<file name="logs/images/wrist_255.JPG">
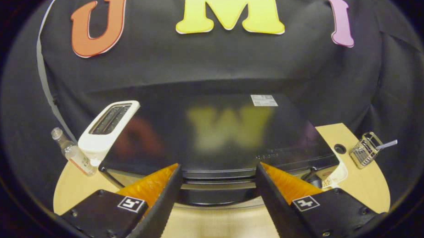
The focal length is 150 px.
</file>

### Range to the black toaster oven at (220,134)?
~202 millimeters.

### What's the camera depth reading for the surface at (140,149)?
~182 millimeters.

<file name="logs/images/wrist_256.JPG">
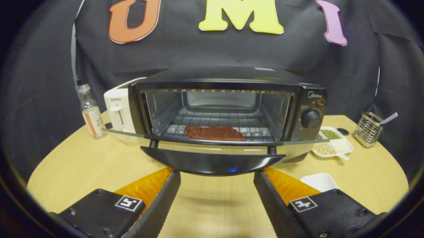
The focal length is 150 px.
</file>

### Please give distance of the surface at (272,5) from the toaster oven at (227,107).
~549 millimeters.

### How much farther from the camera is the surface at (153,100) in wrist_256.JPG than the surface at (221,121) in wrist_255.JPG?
43 millimeters.

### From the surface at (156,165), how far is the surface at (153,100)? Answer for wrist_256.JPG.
~166 millimeters.

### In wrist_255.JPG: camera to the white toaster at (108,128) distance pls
~282 millimeters.

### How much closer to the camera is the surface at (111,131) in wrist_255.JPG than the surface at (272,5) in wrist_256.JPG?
123 millimeters.

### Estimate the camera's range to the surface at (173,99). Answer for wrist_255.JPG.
~306 millimeters.

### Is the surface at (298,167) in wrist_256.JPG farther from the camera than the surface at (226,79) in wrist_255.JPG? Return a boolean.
False

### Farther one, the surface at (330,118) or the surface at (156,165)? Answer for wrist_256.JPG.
The surface at (330,118).

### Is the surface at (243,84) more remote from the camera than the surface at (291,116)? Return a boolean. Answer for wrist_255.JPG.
True

